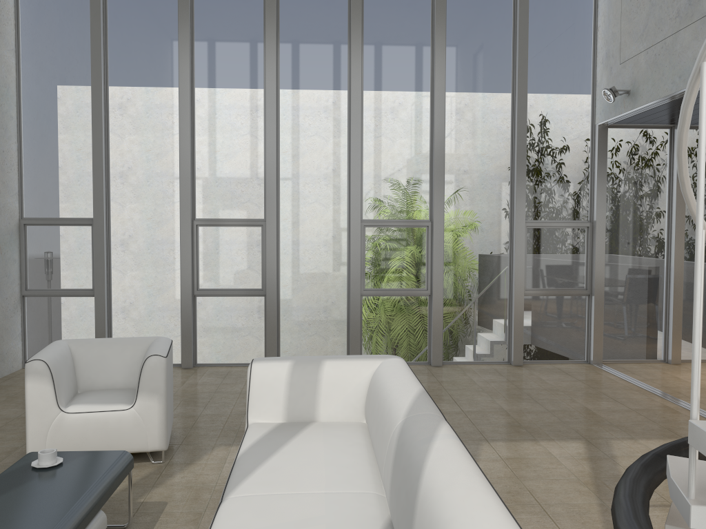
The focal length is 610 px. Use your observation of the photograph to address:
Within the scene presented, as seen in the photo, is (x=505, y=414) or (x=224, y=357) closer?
(x=505, y=414)

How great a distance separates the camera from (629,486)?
183 centimetres

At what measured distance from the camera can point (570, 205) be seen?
690 cm

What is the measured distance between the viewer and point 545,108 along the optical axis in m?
6.84

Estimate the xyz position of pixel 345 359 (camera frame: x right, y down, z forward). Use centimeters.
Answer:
(-5, 57, 366)

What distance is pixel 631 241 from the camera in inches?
274

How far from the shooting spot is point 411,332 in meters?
6.87

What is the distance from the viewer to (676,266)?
6891 mm

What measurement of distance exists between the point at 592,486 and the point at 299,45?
5.21 m

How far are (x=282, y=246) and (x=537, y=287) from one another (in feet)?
9.56

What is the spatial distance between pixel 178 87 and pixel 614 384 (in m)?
5.44

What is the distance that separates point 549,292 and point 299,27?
4.03 m

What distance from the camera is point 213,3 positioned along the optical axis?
6581mm

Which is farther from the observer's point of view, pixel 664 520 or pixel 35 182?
pixel 35 182

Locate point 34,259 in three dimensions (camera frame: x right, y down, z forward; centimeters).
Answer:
(-344, -6, 660)

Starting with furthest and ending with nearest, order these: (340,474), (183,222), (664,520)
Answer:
(183,222) → (664,520) → (340,474)

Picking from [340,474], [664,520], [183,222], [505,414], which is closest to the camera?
[340,474]

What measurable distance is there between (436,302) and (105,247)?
3635 millimetres

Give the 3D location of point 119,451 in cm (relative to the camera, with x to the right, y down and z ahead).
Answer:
(-114, 91, 298)

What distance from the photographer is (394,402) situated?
2786 millimetres

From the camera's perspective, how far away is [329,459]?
9.50 feet

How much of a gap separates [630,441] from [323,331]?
135 inches

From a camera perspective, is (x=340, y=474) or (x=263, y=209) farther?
(x=263, y=209)
